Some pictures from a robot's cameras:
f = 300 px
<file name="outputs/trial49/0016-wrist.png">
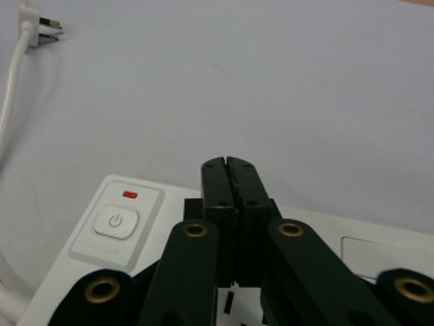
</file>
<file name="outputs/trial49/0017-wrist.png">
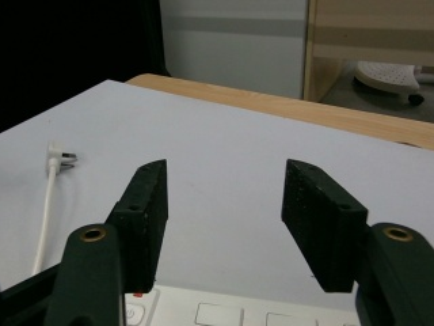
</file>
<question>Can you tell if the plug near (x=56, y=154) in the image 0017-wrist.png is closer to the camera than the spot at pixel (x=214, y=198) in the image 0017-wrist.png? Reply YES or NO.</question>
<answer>NO.</answer>
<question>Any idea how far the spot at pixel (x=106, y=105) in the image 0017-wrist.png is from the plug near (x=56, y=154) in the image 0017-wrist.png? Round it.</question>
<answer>Just about 19 centimetres.</answer>
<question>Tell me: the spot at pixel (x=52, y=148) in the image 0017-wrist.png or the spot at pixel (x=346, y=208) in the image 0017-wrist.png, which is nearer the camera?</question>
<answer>The spot at pixel (x=346, y=208) in the image 0017-wrist.png.</answer>
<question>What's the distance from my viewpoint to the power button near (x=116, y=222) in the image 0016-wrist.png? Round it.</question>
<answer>I'd estimate 12 centimetres.</answer>
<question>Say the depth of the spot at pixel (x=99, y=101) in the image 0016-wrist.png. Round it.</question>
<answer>It's roughly 21 centimetres from the lens.</answer>
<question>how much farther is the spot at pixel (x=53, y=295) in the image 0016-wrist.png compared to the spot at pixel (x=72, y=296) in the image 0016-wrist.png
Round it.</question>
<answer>The spot at pixel (x=53, y=295) in the image 0016-wrist.png sits 5 centimetres further back.</answer>
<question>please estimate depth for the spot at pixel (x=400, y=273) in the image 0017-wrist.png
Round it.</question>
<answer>Maybe 6 centimetres.</answer>
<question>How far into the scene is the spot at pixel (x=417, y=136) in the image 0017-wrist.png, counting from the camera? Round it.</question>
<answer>Roughly 38 centimetres from the viewpoint.</answer>
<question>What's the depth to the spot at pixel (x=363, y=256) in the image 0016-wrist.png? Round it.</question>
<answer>Its depth is about 11 centimetres.</answer>
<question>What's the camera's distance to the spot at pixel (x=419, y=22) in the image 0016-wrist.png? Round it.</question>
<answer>25 centimetres from the camera.</answer>
